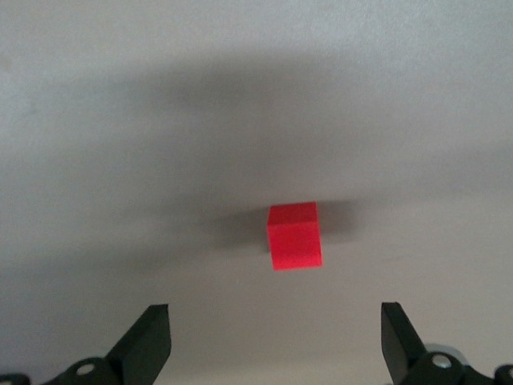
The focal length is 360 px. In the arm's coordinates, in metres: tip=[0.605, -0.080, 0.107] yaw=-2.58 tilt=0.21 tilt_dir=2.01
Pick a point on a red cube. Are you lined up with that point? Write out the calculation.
Red cube: pixel (295, 234)
Spot straight below the gripper: (285, 228)
Error right in the picture ≈ 0.008 m
Error up in the picture ≈ -0.005 m
Picture right, in the arm's axes = (cos(yaw), sin(yaw)) = (cos(-2.58), sin(-2.58)) = (-0.846, -0.533)
Picture up, in the arm's axes = (-sin(yaw), cos(yaw)) = (0.533, -0.846)
Move = error right · picture right + error up · picture up = 0.008 · (-0.846, -0.533) + (-0.005) · (0.533, -0.846) = (-0.009, 0.000) m
Target = tip + move = (0.605, -0.080) + (-0.009, 0.000) = (0.596, -0.080) m
Distance to move = √((-0.009)² + 0.000²) = 0.009 m
Lined up (within 0.02 m)? 0.009 < 0.02, so yes
